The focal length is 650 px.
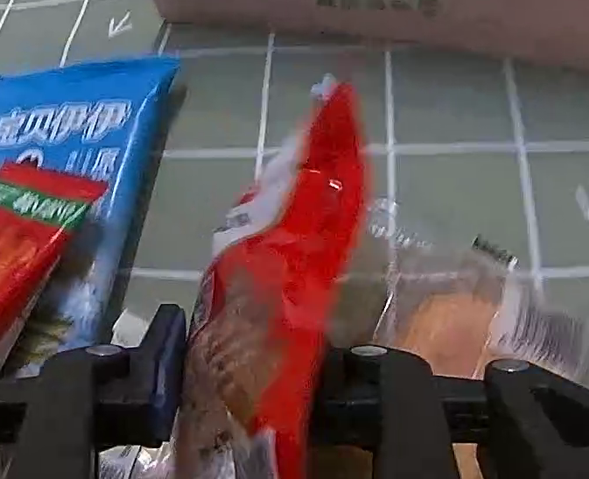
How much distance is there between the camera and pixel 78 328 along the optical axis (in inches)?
8.14

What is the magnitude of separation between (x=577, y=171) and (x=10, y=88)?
230mm

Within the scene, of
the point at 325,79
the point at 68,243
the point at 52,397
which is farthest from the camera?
the point at 325,79

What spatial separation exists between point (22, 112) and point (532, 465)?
238 millimetres

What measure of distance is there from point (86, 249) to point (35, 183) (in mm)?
31

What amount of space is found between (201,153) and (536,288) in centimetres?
13.0

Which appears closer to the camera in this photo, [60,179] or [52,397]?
[52,397]

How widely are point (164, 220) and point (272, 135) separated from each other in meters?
0.05

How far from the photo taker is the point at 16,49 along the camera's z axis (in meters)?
0.29

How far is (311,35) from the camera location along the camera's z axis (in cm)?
26.1

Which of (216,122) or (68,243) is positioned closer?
(68,243)

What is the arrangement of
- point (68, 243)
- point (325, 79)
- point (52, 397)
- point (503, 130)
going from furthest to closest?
point (325, 79) → point (503, 130) → point (68, 243) → point (52, 397)

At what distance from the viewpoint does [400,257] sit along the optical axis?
21.0 cm

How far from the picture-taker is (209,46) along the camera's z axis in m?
0.27

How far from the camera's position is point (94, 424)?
0.08m

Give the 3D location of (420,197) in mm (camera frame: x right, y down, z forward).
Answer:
(43, -14, 221)

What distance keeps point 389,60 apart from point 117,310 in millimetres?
140

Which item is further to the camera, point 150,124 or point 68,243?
point 150,124

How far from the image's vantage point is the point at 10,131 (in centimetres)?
24.3

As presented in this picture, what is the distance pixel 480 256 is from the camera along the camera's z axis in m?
0.21

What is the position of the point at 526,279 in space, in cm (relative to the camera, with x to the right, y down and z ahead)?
(7.5, 1.4, 20.2)

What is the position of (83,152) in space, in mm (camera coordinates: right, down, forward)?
(-77, -31, 230)

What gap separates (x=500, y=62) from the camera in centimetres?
24.2
